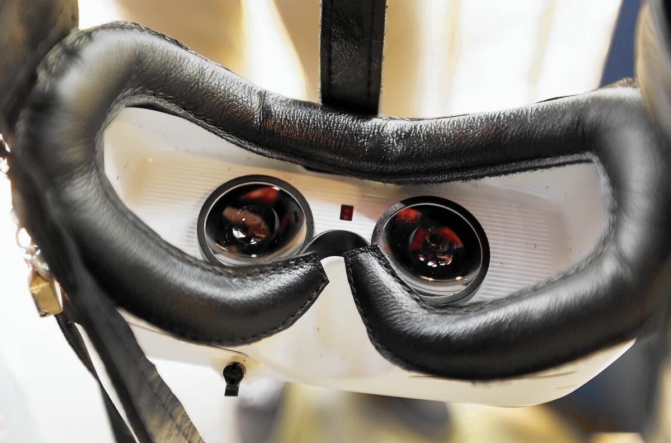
Operator: Determine the physical width of the circular lens bezel near (459,213). Answer in cm.
Robot: ~4.1cm
Operator: Quick one: is the left lens near (254,221) under 6cm wide? Yes or no?
Robot: yes
Operator: The white plastic panel — real length in cm?
Robot: ~17.7cm
Operator: What's the z-distance of the circular lens bezel near (459,213) from the camera in cm?
Robot: ~31.7cm
